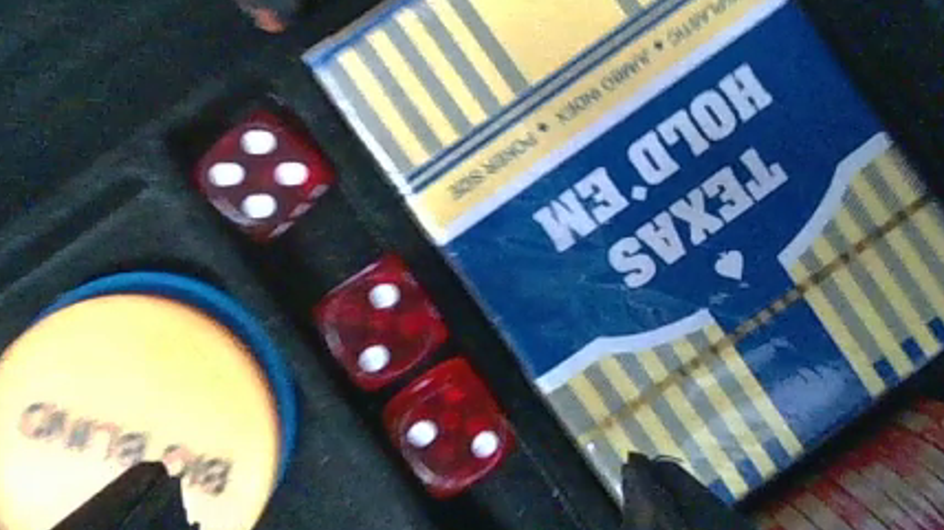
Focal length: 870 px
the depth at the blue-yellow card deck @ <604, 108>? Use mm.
about 126mm
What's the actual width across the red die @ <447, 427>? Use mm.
about 16mm
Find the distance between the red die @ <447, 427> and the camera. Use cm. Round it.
about 13cm
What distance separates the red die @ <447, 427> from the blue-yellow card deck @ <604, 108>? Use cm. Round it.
about 5cm
